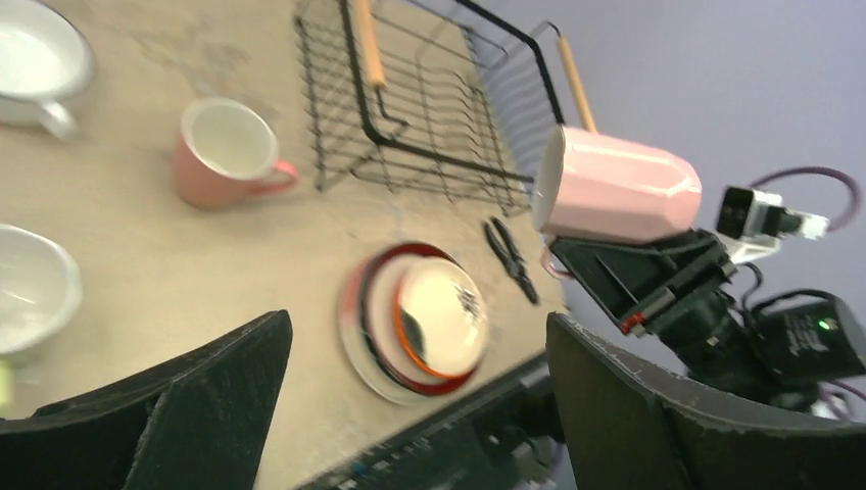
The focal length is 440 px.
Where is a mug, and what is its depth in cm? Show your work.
Pixel: (618, 189)
Edges: (533, 193), (682, 231)
Size in the image = √((682 − 533)² + (231 − 193)²) = 154 px
True size ≈ 11.5 cm
Depth = focal length × true size ÷ size in the image = 440 × 11.5 ÷ 154 = 32.9 cm
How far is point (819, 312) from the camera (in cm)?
31.9
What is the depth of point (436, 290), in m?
0.592
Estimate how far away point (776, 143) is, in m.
0.652
